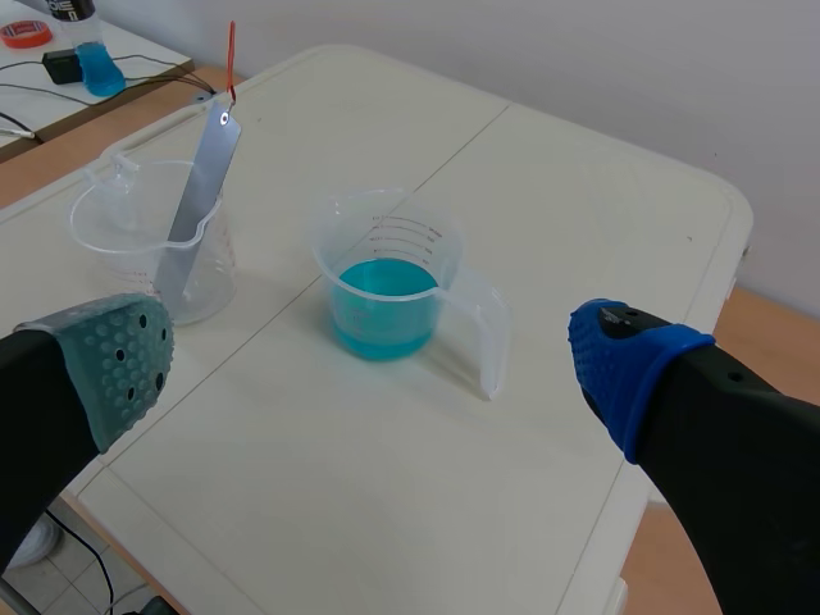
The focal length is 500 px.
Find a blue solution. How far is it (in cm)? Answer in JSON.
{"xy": [104, 80], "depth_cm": 91.6}
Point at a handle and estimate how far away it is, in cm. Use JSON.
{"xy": [470, 295], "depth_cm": 29.3}
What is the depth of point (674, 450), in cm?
8.6
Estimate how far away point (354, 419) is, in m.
0.321
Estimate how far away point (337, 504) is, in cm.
28.7
